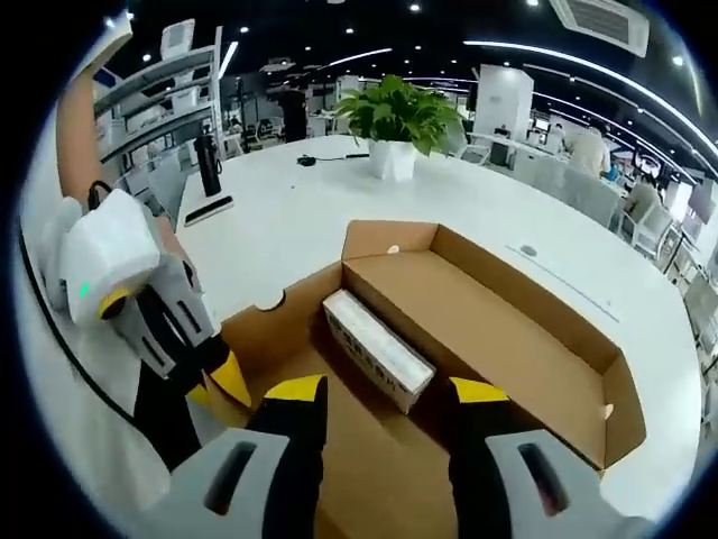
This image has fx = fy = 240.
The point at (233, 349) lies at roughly 0.178 m from the camera.
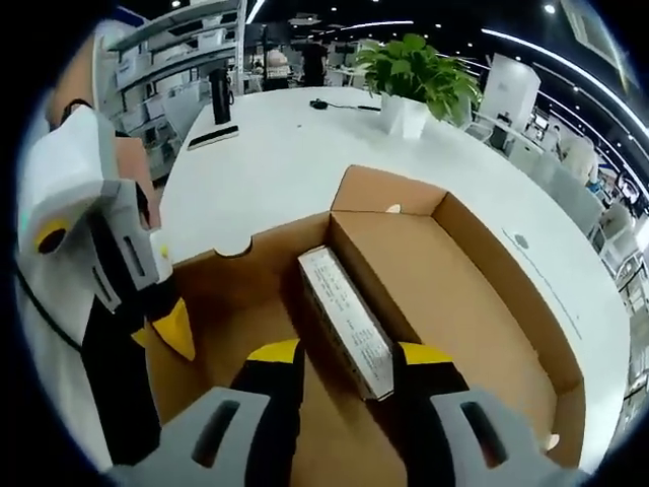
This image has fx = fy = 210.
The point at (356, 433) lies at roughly 0.128 m from the camera.
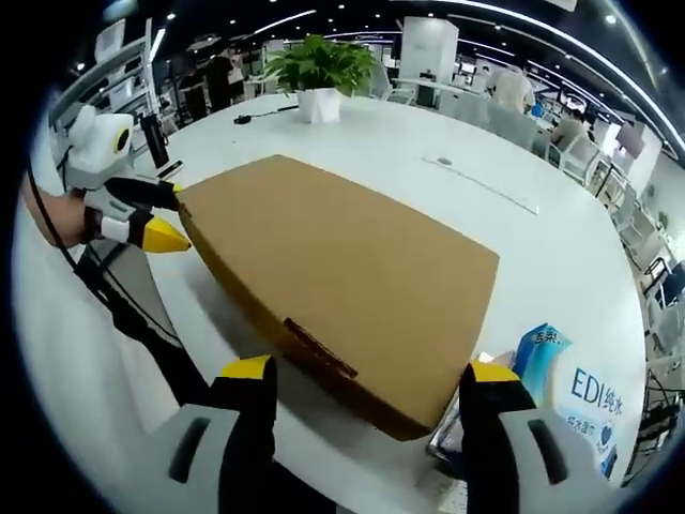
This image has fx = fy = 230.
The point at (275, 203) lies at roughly 0.172 m from the camera.
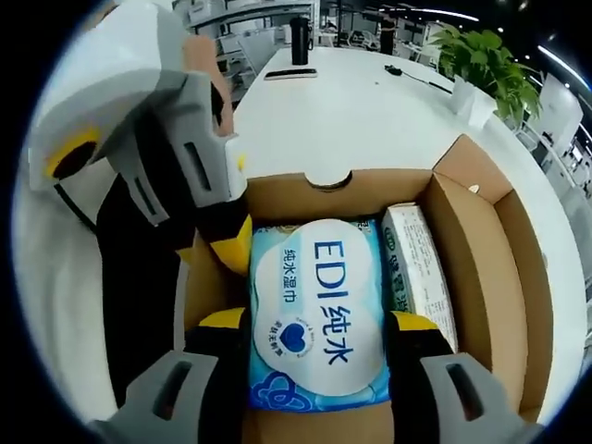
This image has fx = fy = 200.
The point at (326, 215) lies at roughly 0.144 m from the camera.
